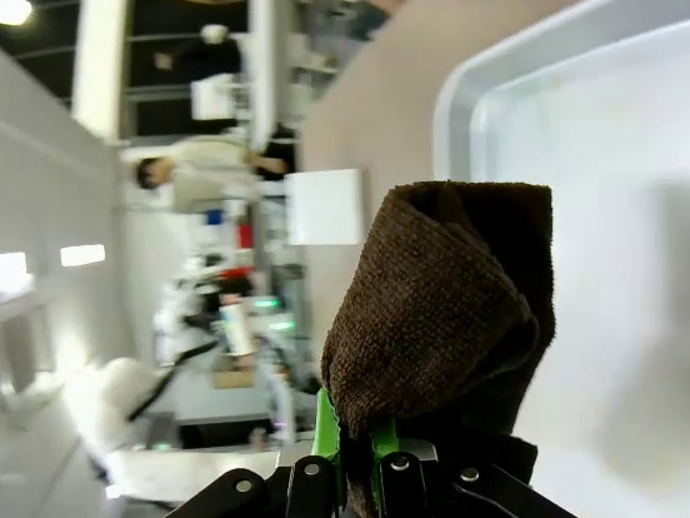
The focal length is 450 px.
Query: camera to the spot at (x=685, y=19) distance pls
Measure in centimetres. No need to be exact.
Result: 15
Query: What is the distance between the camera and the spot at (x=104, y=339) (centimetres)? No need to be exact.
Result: 432
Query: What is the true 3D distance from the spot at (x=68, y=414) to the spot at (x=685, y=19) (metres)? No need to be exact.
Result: 4.14
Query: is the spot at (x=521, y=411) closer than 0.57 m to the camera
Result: Yes
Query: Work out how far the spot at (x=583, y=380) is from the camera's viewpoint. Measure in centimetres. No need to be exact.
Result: 24
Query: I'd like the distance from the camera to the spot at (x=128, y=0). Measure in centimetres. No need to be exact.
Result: 459
